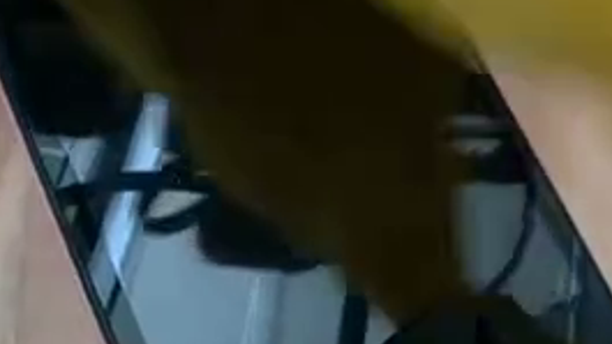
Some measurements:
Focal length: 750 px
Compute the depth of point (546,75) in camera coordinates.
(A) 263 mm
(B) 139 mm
B

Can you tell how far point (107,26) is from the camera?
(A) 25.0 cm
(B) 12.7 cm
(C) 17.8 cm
B

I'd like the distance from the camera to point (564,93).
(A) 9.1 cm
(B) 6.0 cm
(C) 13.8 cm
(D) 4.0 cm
C

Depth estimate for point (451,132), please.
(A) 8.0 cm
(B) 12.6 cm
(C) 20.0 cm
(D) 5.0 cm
B

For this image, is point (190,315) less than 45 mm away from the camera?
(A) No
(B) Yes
A

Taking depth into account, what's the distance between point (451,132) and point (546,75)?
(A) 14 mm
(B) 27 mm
B

